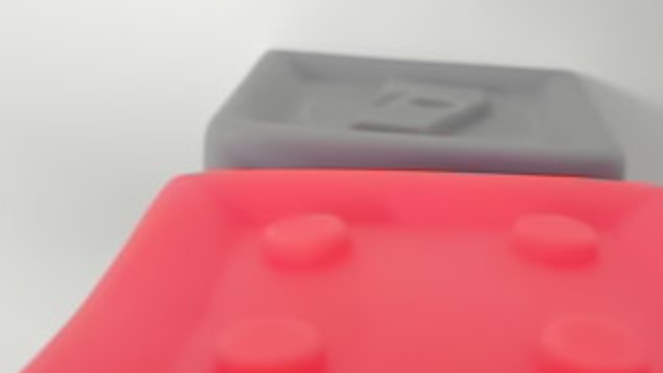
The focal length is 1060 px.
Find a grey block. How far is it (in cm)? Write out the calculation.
Position in the image: (308, 112)
Opposite edges: (222, 108), (601, 118)
Span in the image = √((601 − 222)² + (118 − 108)²) = 379 px
True span ≈ 5.5 cm
Depth = focal length × true span / span in the image = 1060 × 5.5 / 379 = 15.4 cm
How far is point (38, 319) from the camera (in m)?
0.203
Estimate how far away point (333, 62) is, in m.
0.185
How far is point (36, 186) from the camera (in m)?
0.196
